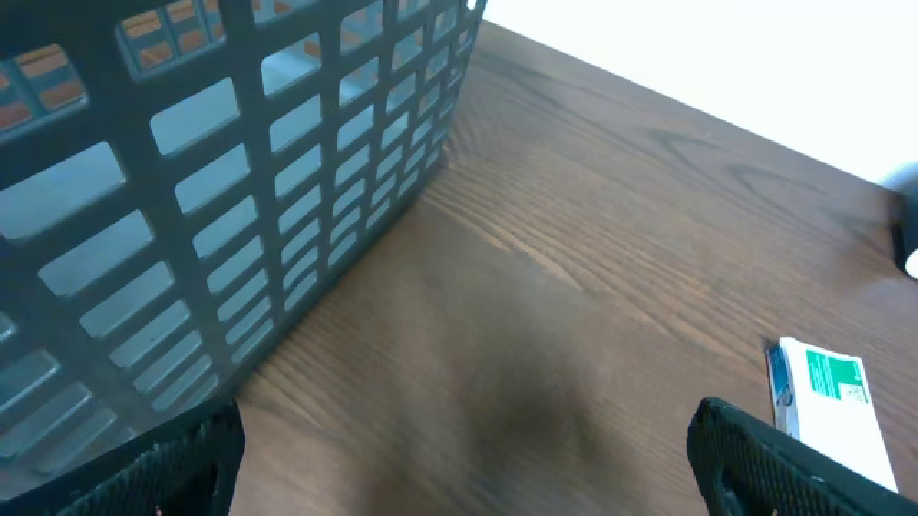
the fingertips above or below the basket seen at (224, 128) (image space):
below
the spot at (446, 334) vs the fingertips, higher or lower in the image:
higher
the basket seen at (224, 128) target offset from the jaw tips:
0.067 meters left, then 0.048 meters up, then 0.064 meters forward
